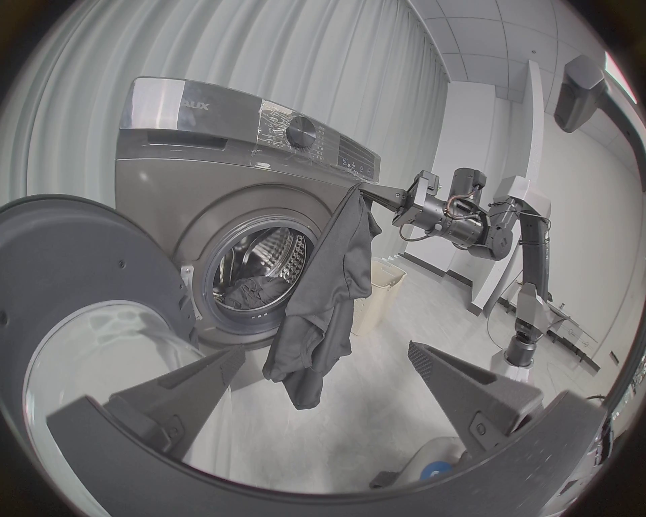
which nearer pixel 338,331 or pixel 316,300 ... pixel 316,300
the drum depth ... 22.1 in
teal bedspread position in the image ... teal bedspread not visible
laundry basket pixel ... 384,289
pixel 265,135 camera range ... 9.9 in
